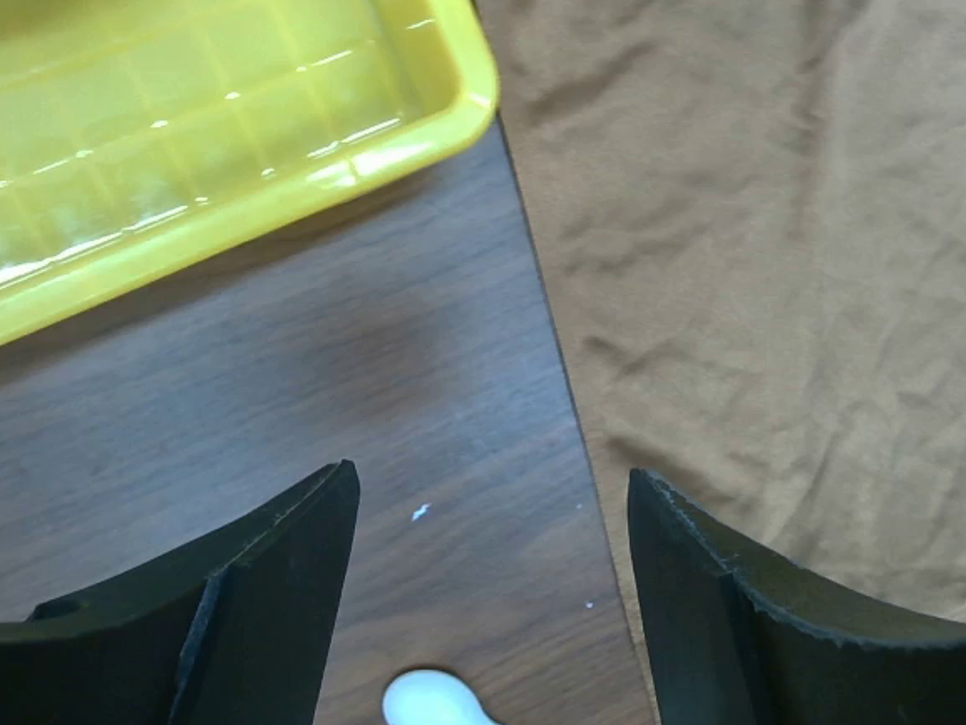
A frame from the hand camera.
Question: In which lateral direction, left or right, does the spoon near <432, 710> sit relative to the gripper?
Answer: left

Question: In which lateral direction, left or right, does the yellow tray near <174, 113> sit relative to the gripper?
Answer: left

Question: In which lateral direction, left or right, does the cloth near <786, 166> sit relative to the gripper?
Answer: right

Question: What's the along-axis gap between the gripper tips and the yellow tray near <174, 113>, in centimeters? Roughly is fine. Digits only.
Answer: 13

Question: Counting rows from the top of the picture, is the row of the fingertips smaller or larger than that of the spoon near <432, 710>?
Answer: smaller

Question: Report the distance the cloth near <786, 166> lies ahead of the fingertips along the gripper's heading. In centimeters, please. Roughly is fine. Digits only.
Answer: 17

